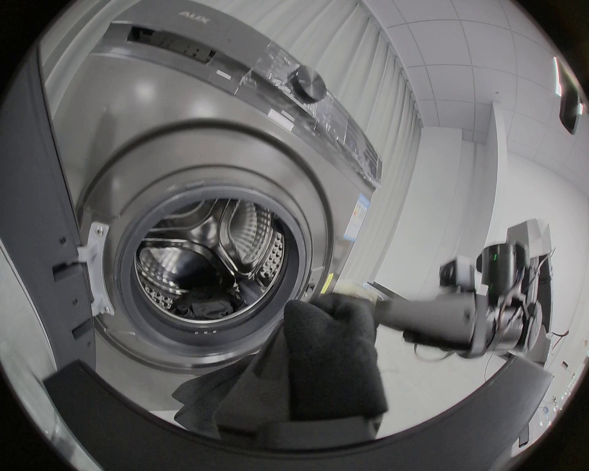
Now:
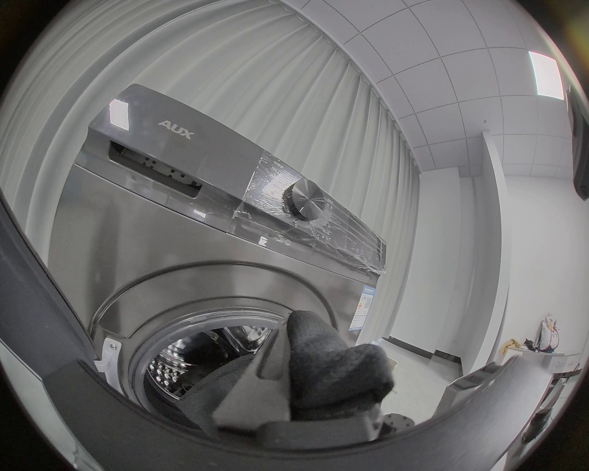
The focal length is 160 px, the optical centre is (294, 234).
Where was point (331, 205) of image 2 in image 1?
[332, 100]
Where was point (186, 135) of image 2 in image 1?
[202, 20]
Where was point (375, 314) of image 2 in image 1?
[362, 256]
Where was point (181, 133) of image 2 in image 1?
[199, 19]
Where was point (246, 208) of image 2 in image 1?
[253, 76]
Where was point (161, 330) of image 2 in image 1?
[153, 199]
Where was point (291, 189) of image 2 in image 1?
[295, 72]
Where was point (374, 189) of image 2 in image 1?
[373, 130]
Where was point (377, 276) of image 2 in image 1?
[372, 189]
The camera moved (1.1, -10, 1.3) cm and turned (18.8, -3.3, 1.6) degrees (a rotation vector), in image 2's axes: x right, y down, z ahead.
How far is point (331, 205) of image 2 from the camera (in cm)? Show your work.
Match in image 1: (332, 100)
Lens distortion: too large to triangulate
Depth ≈ 26.5 cm
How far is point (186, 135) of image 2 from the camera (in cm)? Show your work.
Match in image 1: (202, 20)
Lens distortion: too large to triangulate
Depth ≈ 13.7 cm
